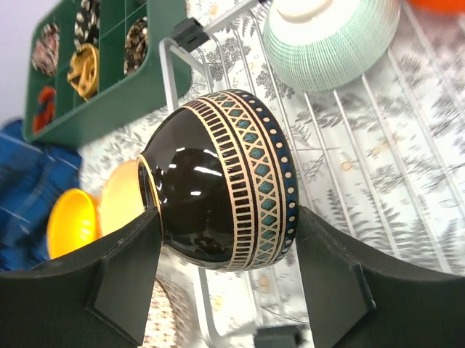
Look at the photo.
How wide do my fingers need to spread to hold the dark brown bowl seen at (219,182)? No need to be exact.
8 centimeters.
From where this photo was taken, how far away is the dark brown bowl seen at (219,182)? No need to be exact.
13 centimeters.
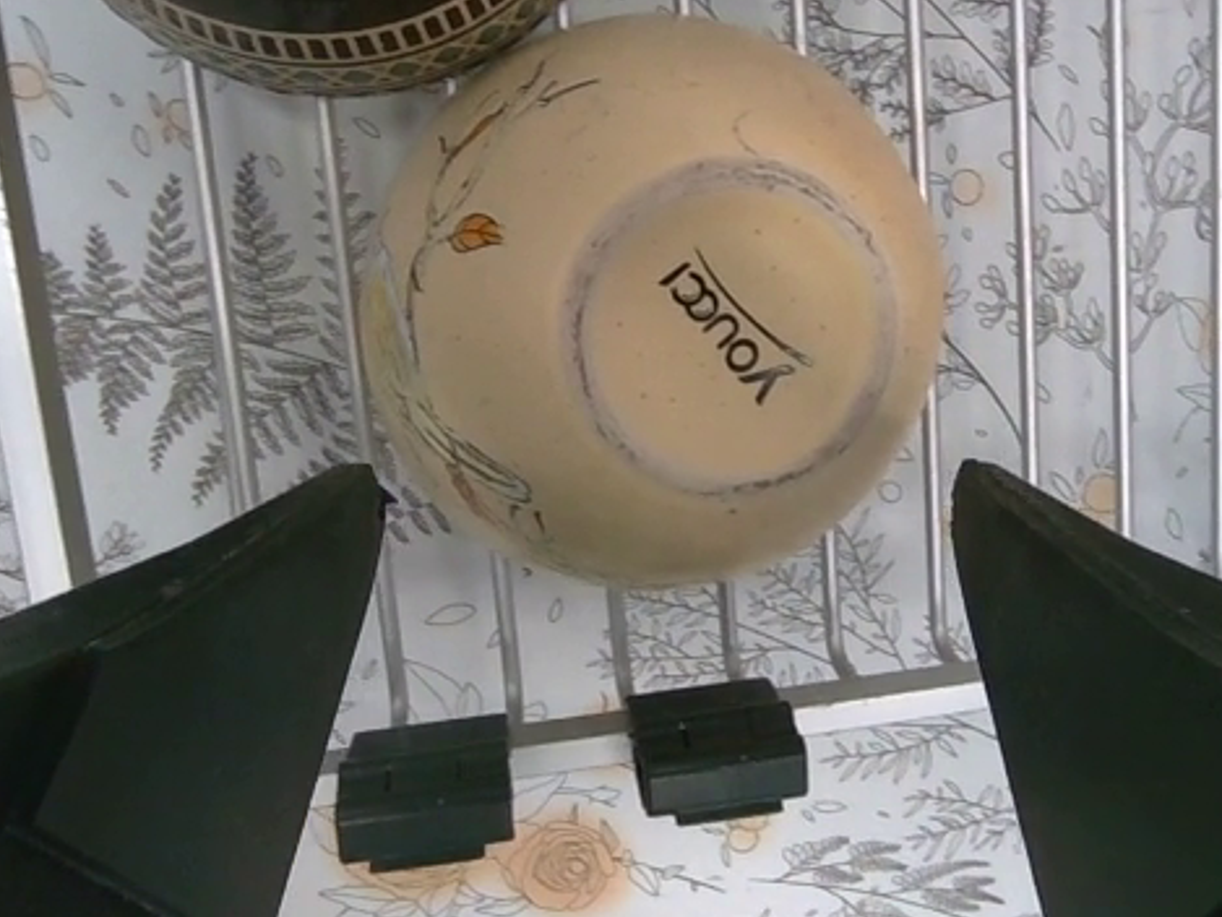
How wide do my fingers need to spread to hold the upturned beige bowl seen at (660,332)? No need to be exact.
9 centimeters.
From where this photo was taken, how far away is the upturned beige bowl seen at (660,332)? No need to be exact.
14 centimeters.
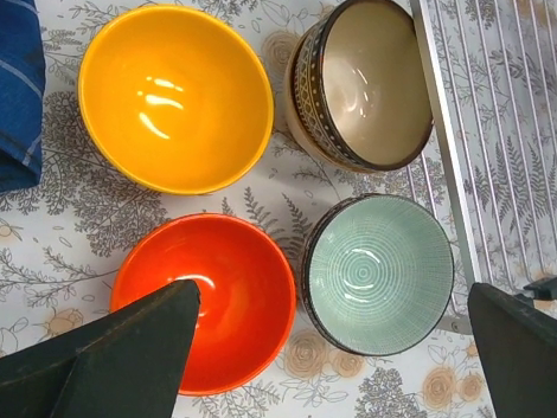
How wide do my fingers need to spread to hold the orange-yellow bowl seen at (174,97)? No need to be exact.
11 centimeters.
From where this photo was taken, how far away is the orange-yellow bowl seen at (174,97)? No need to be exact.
30 centimeters.
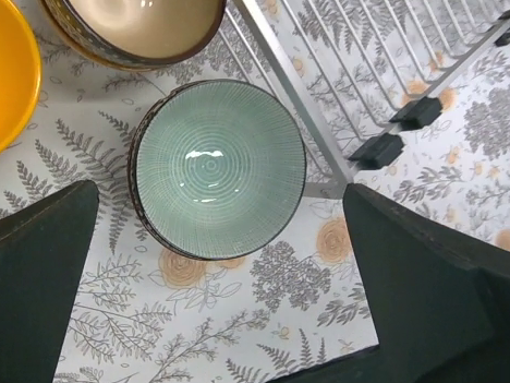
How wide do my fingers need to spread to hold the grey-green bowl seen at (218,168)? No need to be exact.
11 centimeters.
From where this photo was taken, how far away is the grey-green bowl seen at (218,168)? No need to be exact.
29 centimeters.
